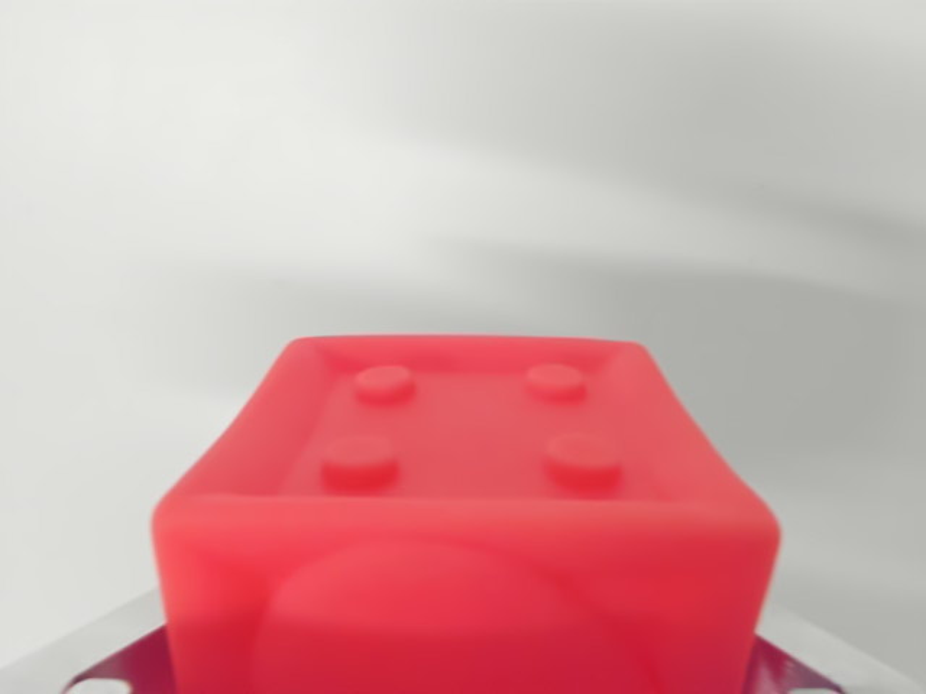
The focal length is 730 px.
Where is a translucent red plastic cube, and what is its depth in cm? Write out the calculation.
Location: (423, 513)
Endpoints: (155, 515), (771, 515)
Size in pixels = 771 - 155 = 616 px
Physical size ~ 5.7 cm
Distance = focal length * physical size / size in pixels = 730 * 5.7 / 616 = 6.8 cm
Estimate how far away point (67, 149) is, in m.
0.199
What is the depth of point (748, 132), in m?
0.196
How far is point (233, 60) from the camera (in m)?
0.192
